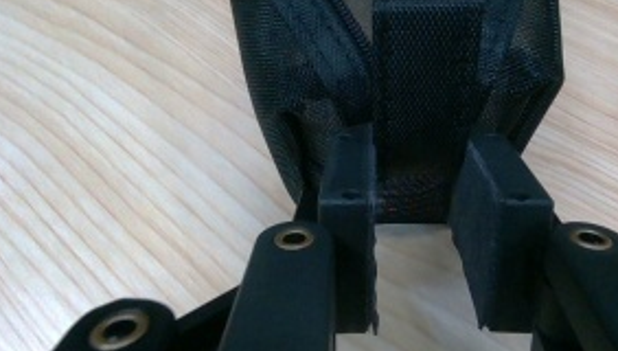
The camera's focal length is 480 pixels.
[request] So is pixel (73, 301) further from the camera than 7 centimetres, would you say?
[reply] yes
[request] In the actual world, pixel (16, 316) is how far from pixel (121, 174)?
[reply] about 4.8 centimetres
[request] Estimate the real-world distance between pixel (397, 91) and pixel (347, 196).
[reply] about 2.3 centimetres
